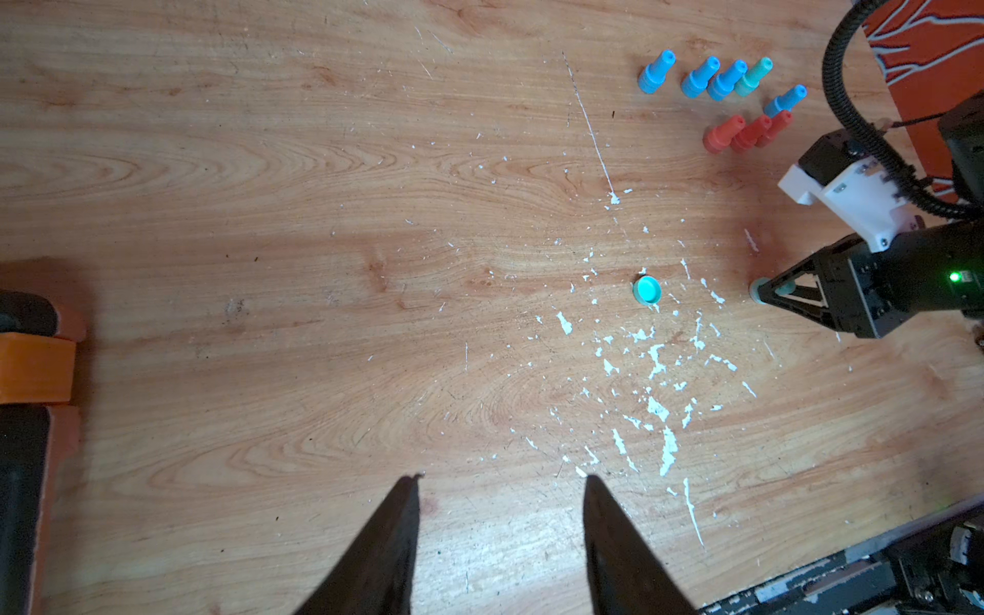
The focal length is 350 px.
Looking at the image, is the stamp seen at (755, 290) situated on the gripper's left or right?
a) right
b) left
a) right
Operator question: is the round teal cap seen at (647, 290) on the right of the gripper?
a) Yes
b) No
a) Yes
If the end effector travels 40 cm straight along where it's pointed, does it stop short of the stamp seen at (755, 290)?
a) Yes
b) No
b) No
The round teal cap seen at (647, 290): still ahead of the fingertips after they advance 60 cm in the direction they face?
a) No
b) Yes
a) No
